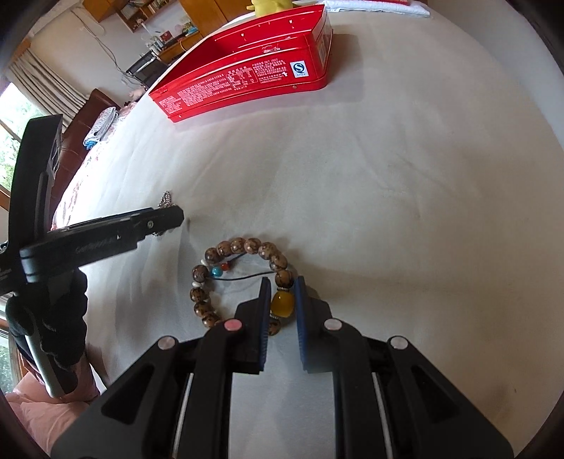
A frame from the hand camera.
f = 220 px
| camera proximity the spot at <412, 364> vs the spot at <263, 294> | the spot at <412, 364> |
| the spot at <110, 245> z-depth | 9.9 centimetres |
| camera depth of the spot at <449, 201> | 11.4 centimetres |
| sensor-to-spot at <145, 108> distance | 39.9 centimetres |
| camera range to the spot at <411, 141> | 13.9 centimetres |
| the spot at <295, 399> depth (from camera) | 10.0 centimetres |
